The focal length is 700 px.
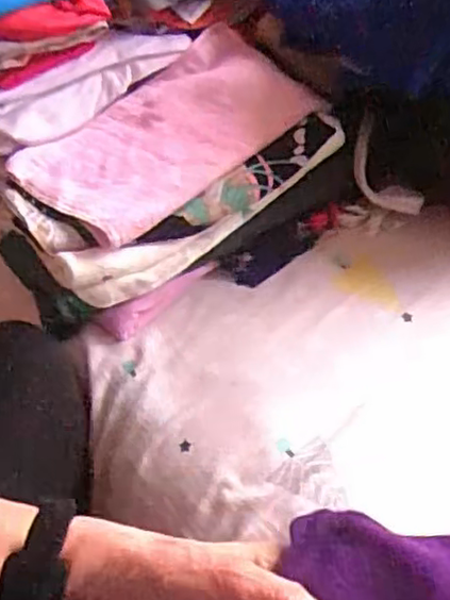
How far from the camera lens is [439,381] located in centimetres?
61.3

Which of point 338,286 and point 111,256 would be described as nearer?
point 111,256

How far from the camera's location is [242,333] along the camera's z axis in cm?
65.0

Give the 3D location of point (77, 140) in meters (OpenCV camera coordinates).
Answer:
(-0.149, -0.162, 0.706)

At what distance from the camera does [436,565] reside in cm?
37.3

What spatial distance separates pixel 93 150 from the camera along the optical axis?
696mm

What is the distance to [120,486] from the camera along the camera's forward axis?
59.2cm

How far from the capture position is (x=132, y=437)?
609 millimetres

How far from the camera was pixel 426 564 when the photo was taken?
37.6 cm

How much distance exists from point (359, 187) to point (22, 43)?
0.369m

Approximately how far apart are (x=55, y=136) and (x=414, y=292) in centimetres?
39.2

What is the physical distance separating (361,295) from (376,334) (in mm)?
49

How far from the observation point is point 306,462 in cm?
56.8

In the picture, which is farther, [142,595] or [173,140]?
[173,140]

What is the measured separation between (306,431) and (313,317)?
12.0 cm

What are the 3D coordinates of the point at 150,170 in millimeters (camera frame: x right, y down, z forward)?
(-71, -125, 670)

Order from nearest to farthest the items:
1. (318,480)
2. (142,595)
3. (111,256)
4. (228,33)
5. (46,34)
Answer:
(142,595) → (318,480) → (111,256) → (46,34) → (228,33)

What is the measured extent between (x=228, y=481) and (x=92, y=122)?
38.2 cm

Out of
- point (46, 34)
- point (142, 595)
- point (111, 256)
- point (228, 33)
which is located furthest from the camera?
point (228, 33)

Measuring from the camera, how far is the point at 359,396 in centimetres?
60.5

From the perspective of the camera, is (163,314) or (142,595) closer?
(142,595)

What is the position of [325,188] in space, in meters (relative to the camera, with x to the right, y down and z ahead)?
(0.104, -0.116, 0.715)

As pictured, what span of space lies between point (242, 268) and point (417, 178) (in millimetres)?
210
